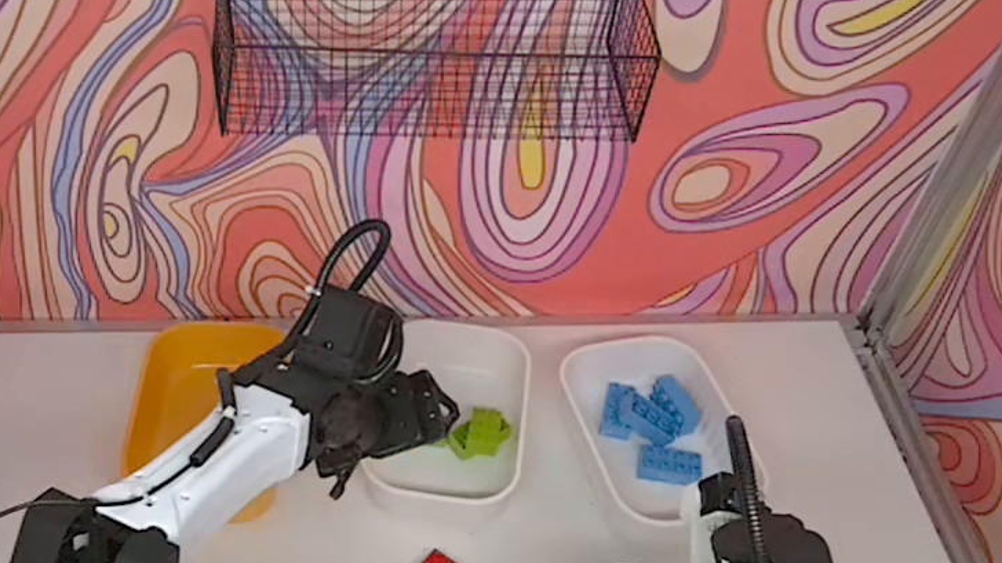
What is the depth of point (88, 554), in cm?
60.4
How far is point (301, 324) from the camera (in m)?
0.823
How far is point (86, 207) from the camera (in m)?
1.162
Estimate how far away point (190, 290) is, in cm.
124.7
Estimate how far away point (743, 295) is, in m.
1.283
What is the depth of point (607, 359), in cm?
113.1
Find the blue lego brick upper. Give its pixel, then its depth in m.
(623, 411), 1.114 m
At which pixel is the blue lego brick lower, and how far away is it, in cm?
(662, 420), 111.6 cm
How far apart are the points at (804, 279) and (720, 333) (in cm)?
12.3
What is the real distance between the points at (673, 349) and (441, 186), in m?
0.321
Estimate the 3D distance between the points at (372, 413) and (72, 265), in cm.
53.4
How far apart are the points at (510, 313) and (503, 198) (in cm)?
17.3
